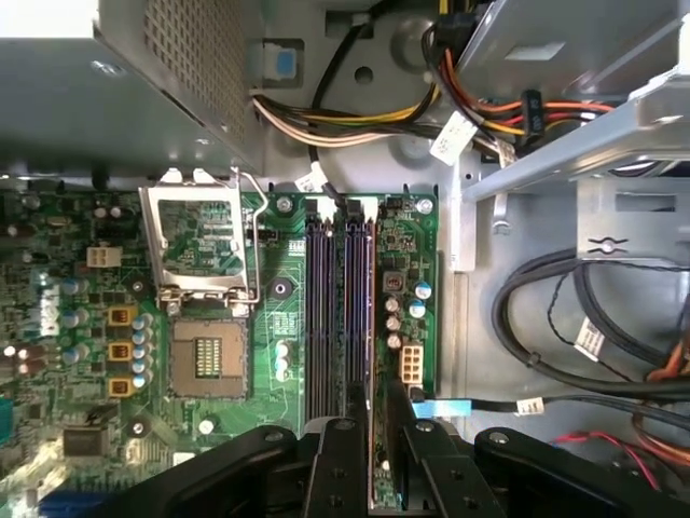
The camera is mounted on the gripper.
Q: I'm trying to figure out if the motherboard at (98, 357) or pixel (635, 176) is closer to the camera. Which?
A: pixel (635, 176)
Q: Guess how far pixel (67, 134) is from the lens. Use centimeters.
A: 14.5
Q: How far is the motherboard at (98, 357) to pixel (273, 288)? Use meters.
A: 0.100
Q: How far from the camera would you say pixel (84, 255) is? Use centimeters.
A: 22.2
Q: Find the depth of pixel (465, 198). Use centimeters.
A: 21.3
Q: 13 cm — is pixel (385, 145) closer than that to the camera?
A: No.
